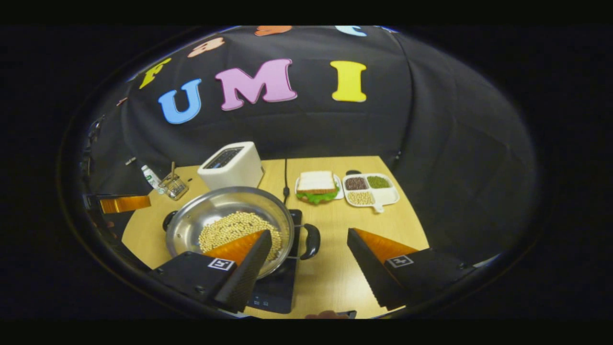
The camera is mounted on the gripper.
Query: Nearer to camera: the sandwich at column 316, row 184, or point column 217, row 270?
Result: point column 217, row 270
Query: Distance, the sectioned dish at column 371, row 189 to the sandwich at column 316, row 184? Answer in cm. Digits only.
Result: 15.8
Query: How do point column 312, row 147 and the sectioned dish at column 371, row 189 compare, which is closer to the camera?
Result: sectioned dish at column 371, row 189
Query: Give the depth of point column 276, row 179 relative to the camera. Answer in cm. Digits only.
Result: 48.1
